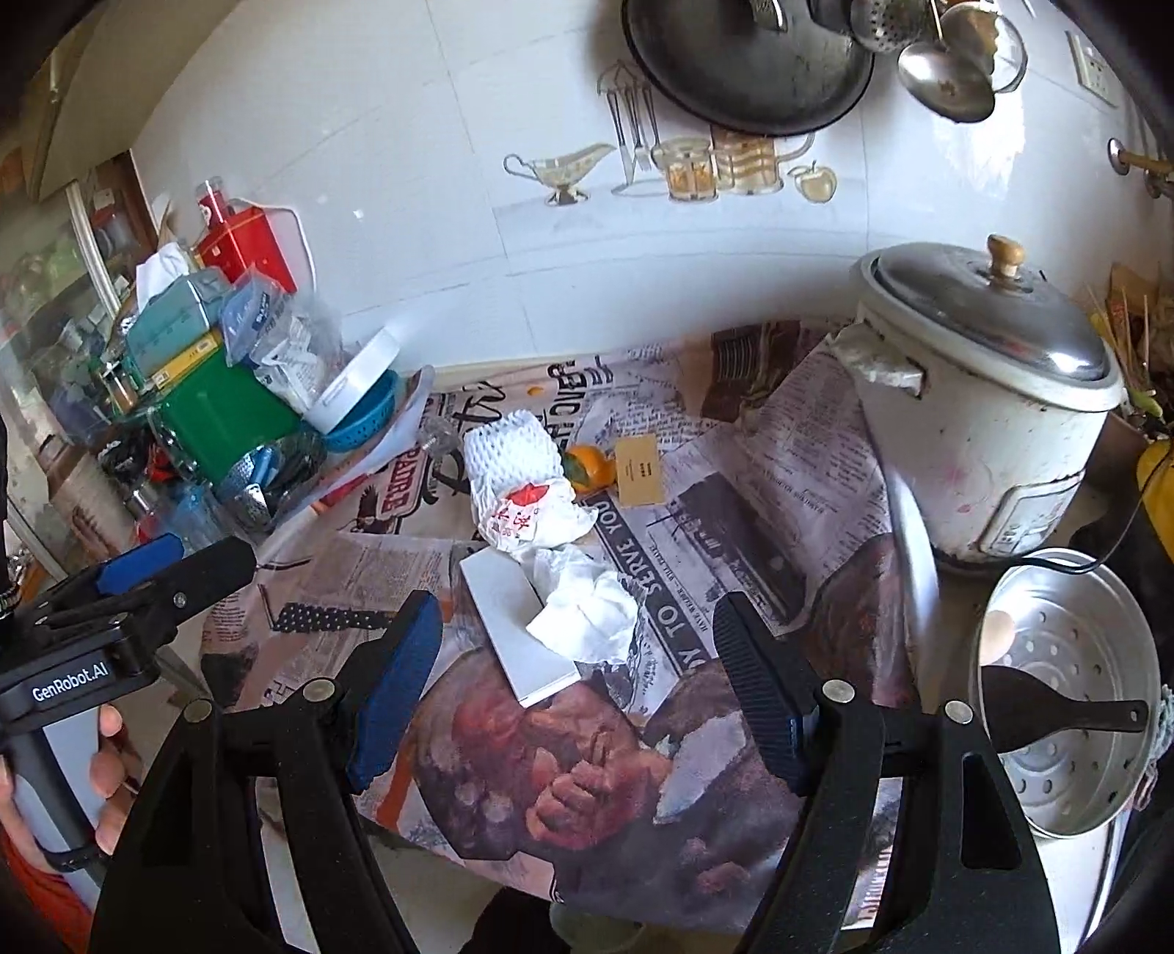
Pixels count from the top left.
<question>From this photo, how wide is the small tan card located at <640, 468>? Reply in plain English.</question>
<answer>4.0cm or so.</answer>
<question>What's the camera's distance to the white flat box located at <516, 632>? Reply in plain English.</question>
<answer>Roughly 33.5cm from the viewpoint.</answer>
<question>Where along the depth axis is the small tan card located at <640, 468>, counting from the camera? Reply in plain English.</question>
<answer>39.1cm or so.</answer>
